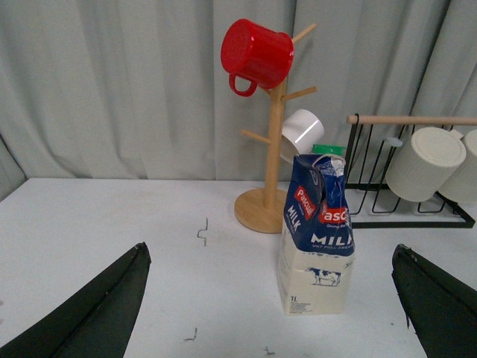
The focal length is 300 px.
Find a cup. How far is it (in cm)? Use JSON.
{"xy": [256, 52], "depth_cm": 34.7}
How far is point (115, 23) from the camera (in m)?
0.447
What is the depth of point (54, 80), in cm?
49.2
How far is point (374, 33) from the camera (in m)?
0.467
